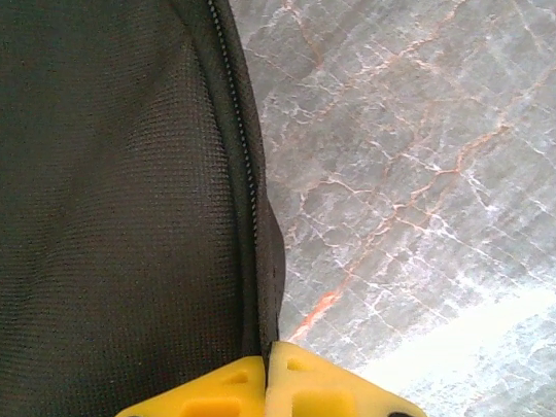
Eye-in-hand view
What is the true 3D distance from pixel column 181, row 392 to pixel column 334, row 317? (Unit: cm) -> It comes to 13.0 cm.
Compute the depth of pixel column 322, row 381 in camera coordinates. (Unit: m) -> I'd say 0.074 m.
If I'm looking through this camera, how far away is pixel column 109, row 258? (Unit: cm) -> The camera is 14.5 cm from pixel column 109, row 258.
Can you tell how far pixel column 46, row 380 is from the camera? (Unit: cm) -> I'd say 14.1 cm.
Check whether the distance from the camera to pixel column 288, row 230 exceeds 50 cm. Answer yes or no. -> no
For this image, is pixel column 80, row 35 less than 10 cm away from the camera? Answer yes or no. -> no
